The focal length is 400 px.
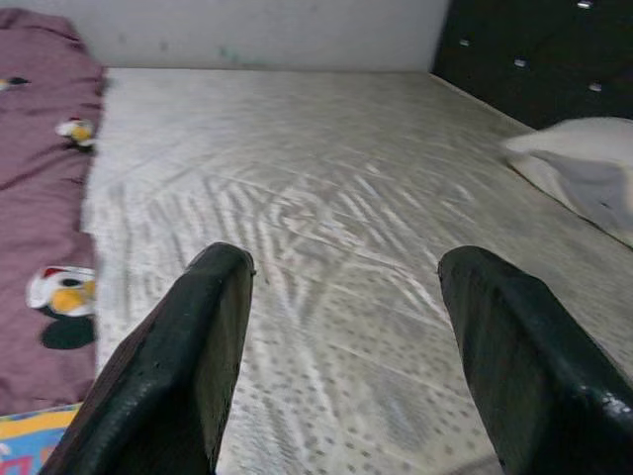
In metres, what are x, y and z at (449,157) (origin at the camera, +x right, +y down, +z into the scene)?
(0.337, -0.191, 1.022)

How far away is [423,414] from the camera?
0.453m

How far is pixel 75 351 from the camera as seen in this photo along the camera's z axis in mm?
451

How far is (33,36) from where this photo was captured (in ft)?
3.438

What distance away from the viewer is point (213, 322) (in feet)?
0.223

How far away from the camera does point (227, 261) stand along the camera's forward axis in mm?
86

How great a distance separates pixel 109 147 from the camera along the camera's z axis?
2.755 ft

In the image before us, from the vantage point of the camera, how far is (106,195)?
70.9 cm

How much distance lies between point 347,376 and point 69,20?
4.101 ft

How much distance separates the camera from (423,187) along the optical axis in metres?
0.877

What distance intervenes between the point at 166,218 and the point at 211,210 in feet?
0.247

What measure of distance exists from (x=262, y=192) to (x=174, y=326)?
2.372ft

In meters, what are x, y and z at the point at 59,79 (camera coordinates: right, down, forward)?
(-0.621, -0.373, 0.986)

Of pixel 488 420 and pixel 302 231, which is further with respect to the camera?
pixel 302 231

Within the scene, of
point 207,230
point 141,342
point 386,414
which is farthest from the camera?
point 207,230

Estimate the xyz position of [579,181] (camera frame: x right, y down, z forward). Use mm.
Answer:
(563, -112, 867)

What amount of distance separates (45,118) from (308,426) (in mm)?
809

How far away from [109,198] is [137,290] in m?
0.239

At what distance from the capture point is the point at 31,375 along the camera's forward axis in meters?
0.416

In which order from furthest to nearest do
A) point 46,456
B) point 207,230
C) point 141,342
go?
point 207,230 > point 46,456 > point 141,342

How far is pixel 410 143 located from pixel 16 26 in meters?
1.060

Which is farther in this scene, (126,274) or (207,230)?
(207,230)

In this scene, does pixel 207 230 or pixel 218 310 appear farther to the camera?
pixel 207 230
